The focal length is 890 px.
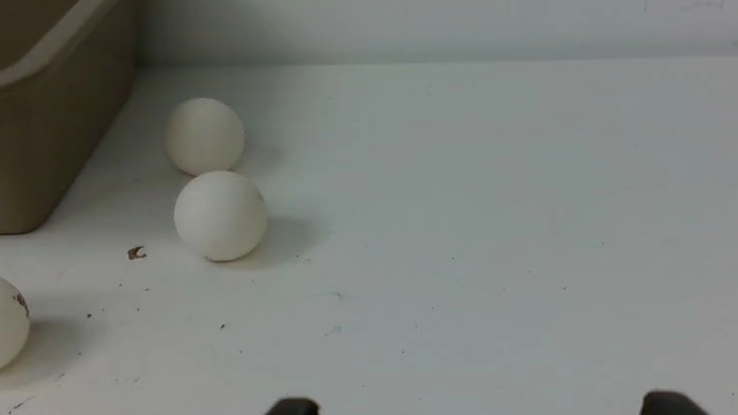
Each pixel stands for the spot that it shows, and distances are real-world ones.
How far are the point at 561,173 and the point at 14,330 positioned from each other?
0.873 feet

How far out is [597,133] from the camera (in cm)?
49.4

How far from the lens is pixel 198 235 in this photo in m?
0.400

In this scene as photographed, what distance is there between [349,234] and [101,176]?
0.147 meters

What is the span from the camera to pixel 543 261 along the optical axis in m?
0.401

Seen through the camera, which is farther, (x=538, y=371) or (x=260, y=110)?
(x=260, y=110)

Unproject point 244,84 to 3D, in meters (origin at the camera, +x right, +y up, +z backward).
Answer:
(-0.078, 0.077, -0.575)

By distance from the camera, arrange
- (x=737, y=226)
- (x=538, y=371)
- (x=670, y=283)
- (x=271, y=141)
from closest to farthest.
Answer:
(x=538, y=371) < (x=670, y=283) < (x=737, y=226) < (x=271, y=141)

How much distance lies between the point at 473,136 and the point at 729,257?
16.2 cm

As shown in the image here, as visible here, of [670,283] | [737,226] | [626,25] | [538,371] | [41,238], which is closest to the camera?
[538,371]

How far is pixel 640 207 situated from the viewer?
1.413 ft

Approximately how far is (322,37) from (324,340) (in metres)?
0.275

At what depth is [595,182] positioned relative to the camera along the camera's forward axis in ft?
1.485

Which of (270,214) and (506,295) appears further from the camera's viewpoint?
(270,214)

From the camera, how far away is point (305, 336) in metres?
0.371

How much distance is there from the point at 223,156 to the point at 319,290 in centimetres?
11.0

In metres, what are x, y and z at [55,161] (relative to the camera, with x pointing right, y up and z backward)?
(-0.146, 0.021, -0.437)

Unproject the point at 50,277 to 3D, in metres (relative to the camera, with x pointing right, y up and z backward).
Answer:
(-0.142, -0.032, -0.419)

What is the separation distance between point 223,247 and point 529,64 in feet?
0.867

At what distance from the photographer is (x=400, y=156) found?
48.8 centimetres

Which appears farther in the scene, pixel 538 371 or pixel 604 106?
pixel 604 106

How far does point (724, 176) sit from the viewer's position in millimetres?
448

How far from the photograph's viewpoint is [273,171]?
0.485 meters
